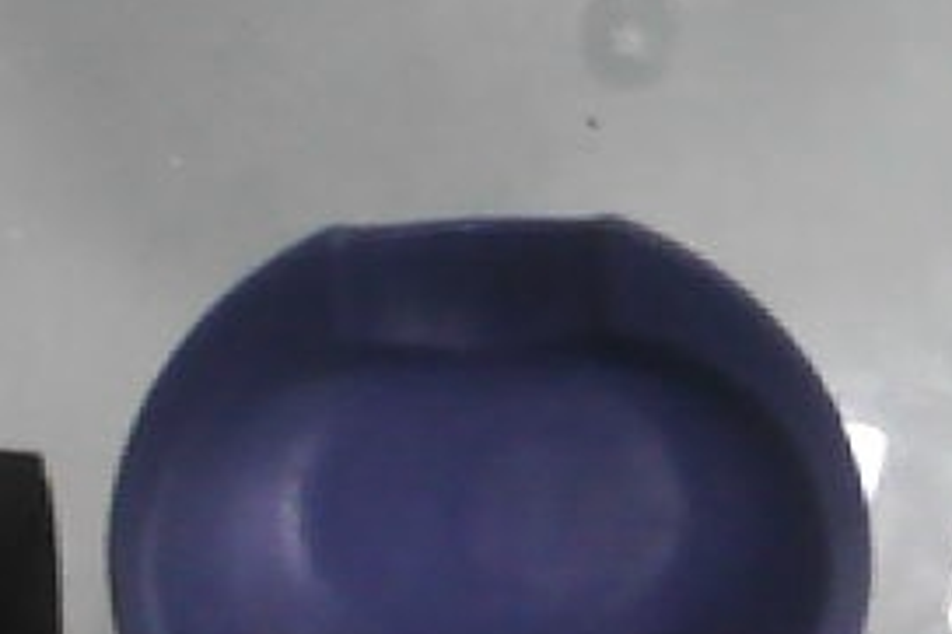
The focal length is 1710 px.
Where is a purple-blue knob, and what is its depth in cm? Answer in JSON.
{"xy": [484, 548], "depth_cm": 14.6}
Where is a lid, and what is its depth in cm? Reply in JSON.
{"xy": [519, 320], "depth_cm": 14.0}
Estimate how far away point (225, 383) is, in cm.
13.4
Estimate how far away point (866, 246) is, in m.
0.189
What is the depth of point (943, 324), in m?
0.191
